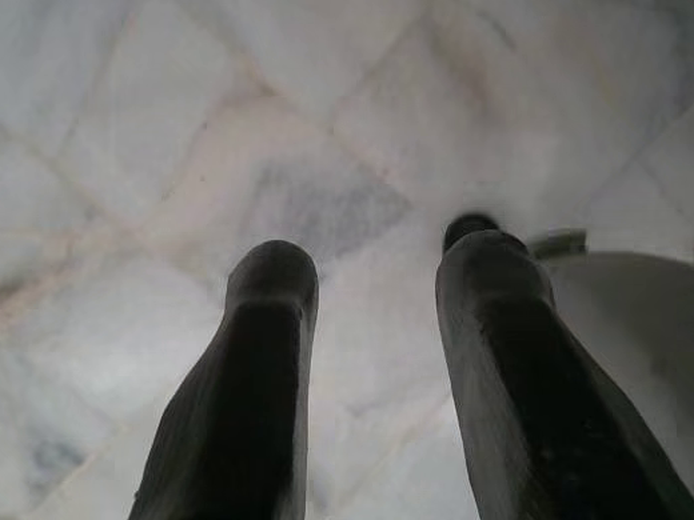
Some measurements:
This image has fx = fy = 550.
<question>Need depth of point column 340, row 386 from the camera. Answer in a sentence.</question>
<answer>The range from the camera to point column 340, row 386 is 635 millimeters.</answer>
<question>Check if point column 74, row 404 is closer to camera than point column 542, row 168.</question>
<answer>no</answer>
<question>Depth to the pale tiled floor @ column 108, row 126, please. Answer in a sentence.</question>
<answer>From where the picture was taken, the pale tiled floor @ column 108, row 126 is about 615 millimeters away.</answer>
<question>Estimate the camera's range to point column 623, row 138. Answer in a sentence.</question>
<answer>The distance between the lens and point column 623, row 138 is 560 millimeters.</answer>
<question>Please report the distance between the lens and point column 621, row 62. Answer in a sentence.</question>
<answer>Along the camera's viewing axis, point column 621, row 62 is 548 millimeters out.</answer>
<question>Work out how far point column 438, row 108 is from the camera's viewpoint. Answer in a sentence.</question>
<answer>Point column 438, row 108 is at a depth of 573 millimeters.</answer>
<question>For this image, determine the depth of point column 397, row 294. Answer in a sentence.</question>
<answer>The range from the camera to point column 397, row 294 is 609 millimeters.</answer>
